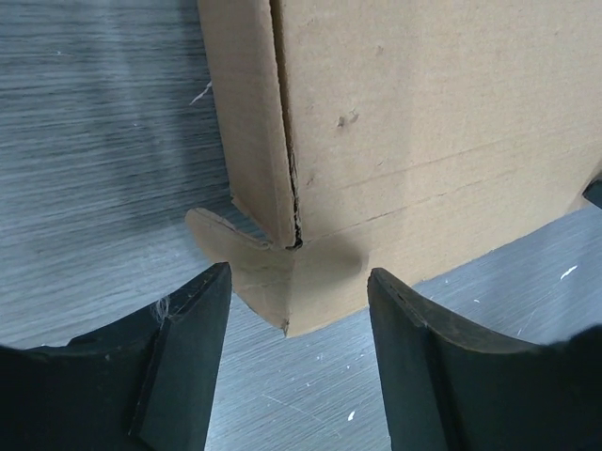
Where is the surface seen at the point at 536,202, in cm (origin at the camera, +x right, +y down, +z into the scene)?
(13.5, -1.4, 20.9)

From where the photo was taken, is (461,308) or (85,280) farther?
(461,308)

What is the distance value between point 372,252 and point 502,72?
0.291 ft

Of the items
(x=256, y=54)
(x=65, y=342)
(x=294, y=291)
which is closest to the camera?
(x=256, y=54)

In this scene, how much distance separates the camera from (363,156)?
0.404 feet

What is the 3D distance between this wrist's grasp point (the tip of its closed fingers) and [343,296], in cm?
2.5

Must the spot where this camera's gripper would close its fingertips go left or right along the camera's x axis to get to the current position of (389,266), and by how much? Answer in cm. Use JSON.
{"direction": "right", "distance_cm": 4.1}

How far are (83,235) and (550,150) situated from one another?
0.228 metres

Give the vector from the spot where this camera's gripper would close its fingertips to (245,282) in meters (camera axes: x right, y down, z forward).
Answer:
(-0.020, 0.006, 0.002)

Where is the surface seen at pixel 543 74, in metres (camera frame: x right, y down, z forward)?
(0.107, -0.068, 0.161)

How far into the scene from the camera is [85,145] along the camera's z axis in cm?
13.8

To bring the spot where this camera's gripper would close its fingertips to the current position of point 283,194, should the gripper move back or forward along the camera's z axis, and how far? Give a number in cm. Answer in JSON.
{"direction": "back", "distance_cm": 3.4}

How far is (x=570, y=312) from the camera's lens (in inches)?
18.61

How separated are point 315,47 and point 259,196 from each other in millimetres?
53

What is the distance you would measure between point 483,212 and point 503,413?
0.479 ft

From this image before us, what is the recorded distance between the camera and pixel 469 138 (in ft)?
0.489

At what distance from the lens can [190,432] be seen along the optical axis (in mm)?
96

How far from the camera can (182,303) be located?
3.96 inches

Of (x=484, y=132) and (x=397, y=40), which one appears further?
(x=484, y=132)

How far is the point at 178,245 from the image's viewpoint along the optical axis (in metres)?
0.171

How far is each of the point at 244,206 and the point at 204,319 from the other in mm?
59

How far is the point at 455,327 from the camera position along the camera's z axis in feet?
0.276

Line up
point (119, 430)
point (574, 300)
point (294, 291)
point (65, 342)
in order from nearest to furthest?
point (119, 430) < point (294, 291) < point (65, 342) < point (574, 300)

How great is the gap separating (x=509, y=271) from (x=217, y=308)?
12.32 inches

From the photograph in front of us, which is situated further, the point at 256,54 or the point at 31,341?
the point at 31,341

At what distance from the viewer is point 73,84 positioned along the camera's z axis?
13.0cm

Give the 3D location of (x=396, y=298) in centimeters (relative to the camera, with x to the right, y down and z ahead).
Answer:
(2.7, 2.0, 10.5)
